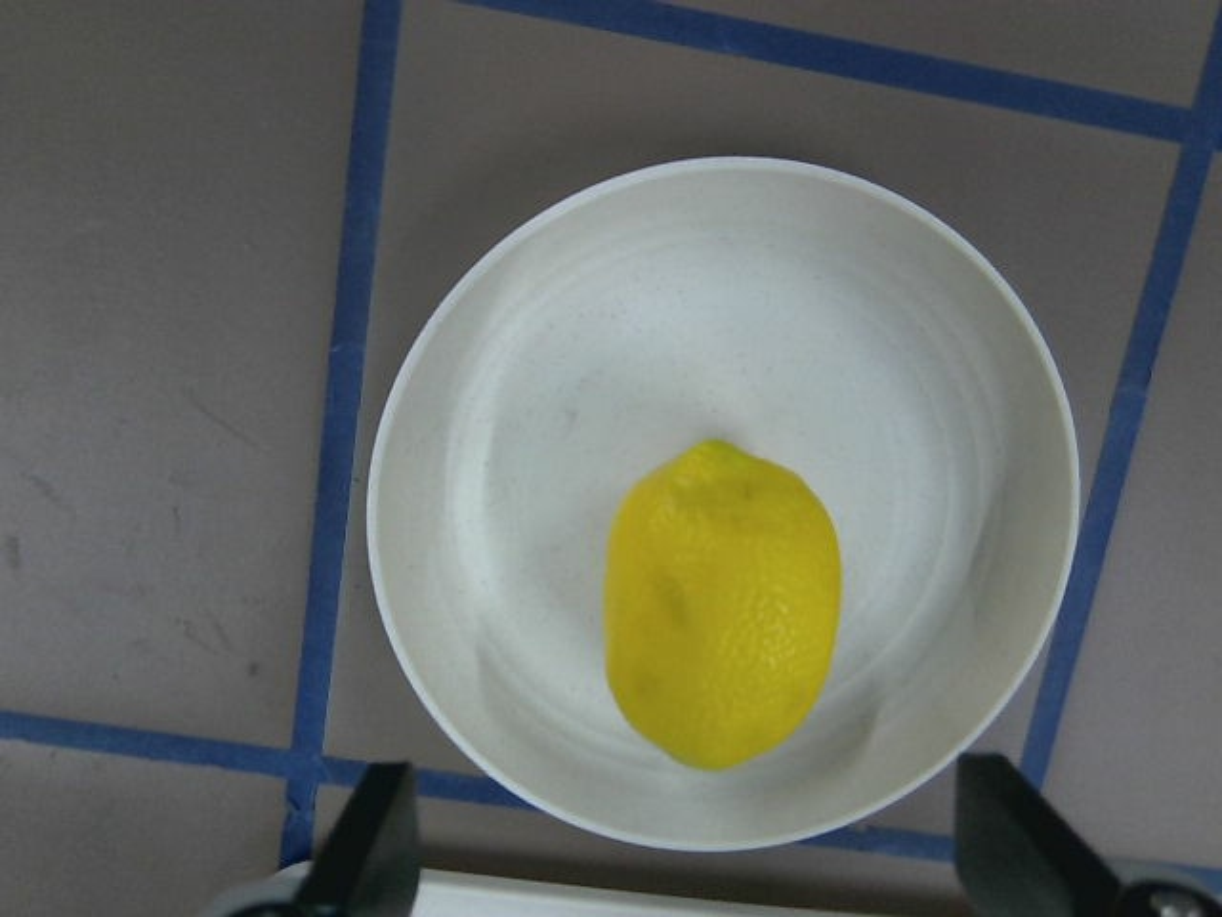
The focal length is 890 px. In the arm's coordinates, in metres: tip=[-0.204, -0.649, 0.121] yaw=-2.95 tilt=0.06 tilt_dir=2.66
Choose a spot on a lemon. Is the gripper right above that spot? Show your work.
Lemon: pixel (722, 553)
Spot straight below the gripper: (653, 663)
Offset right in the picture ≈ 0.017 m
Offset up in the picture ≈ 0.027 m
Picture right, in the arm's axes = (cos(yaw), sin(yaw)) = (cos(-2.95), sin(-2.95)) = (-0.982, -0.190)
Picture up, in the arm's axes = (-sin(yaw), cos(yaw)) = (0.190, -0.982)
Move = offset right × picture right + offset up × picture up = 0.017 × (-0.982, -0.190) + 0.027 × (0.190, -0.982) = (-0.012, -0.030) m
Target = tip + move = (-0.204, -0.649) + (-0.012, -0.030) = (-0.216, -0.679) m
Length of the move = √((-0.012)² + (-0.030)²) = 0.032 m
Lined up (within 0.02 m)? 0.032 ≥ 0.02, so no
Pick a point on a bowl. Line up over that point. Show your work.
Bowl: pixel (774, 306)
Spot straight below the gripper: (653, 663)
Offset right in the picture ≈ 0.040 m
Offset up in the picture ≈ 0.085 m
Picture right, in the arm's axes = (cos(yaw), sin(yaw)) = (cos(-2.95), sin(-2.95)) = (-0.982, -0.190)
Picture up, in the arm's axes = (-sin(yaw), cos(yaw)) = (0.190, -0.982)
Move = offset right × picture right + offset up × picture up = 0.040 × (-0.982, -0.190) + 0.085 × (0.190, -0.982) = (-0.023, -0.091) m
Target = tip + move = (-0.204, -0.649) + (-0.023, -0.091) = (-0.227, -0.740) m
Length of the move = √((-0.023)² + (-0.091)²) = 0.094 m
Lined up already (within 0.02 m)? 0.094 ≥ 0.02, so no
